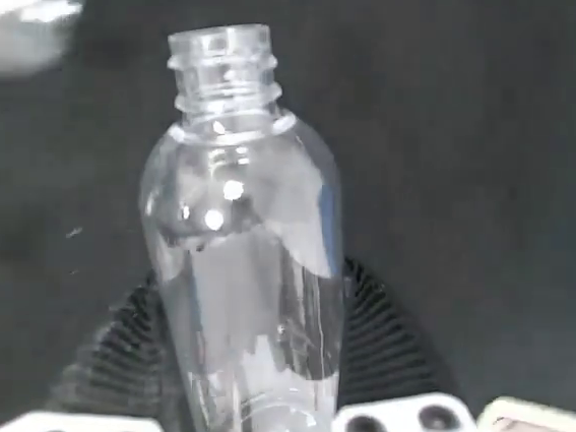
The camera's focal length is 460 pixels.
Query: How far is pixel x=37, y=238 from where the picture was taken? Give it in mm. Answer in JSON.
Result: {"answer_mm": 162}
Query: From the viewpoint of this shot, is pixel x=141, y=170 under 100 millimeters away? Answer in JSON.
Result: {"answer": false}
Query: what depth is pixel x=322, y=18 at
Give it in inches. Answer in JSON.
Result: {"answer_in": 6.2}
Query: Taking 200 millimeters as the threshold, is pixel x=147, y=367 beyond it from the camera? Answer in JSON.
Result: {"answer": false}
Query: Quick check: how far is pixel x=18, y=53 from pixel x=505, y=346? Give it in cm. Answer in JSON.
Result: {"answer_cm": 23.2}
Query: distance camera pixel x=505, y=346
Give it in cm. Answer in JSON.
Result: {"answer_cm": 22.3}
